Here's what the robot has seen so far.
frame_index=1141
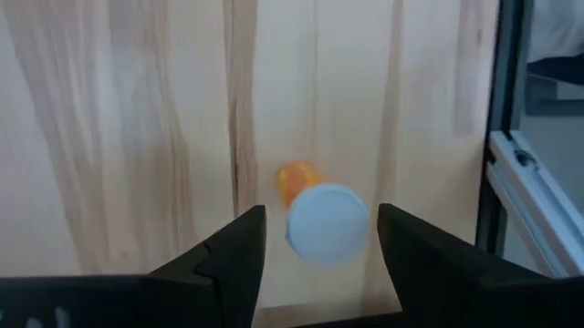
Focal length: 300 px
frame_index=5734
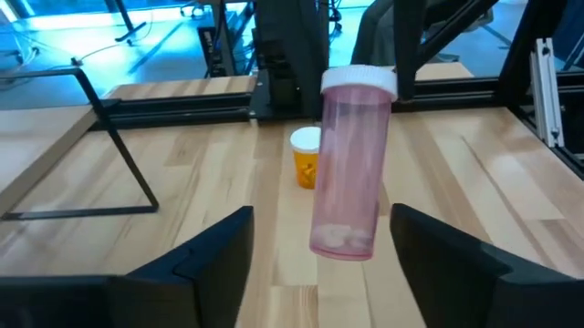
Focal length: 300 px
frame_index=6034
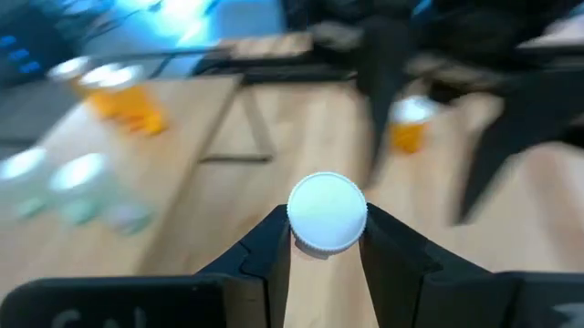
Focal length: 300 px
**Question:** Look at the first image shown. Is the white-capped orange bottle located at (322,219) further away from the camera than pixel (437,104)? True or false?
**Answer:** False.

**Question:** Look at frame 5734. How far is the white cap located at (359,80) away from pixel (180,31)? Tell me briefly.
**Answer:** Straight line: 406.2 cm.

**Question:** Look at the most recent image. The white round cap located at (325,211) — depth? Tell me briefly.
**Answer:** Its depth is about 9.3 cm.

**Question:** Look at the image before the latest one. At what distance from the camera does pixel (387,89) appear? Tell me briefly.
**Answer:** It's about 9.3 cm away.

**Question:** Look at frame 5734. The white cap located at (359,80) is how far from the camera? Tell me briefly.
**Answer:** The white cap located at (359,80) sits about 9.4 cm away.

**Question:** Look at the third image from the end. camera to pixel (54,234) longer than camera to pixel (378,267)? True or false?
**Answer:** False.

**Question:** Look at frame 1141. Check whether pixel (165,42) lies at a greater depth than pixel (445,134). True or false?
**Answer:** False.

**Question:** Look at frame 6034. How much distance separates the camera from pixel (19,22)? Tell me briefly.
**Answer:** Close to 245.8 cm.

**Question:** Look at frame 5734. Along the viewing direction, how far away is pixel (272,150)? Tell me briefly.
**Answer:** I'd estimate 43.9 cm.

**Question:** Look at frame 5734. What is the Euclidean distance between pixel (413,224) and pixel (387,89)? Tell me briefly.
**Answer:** They're about 4.3 cm apart.

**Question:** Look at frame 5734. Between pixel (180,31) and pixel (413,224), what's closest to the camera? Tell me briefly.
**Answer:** Pixel (413,224) is in front.

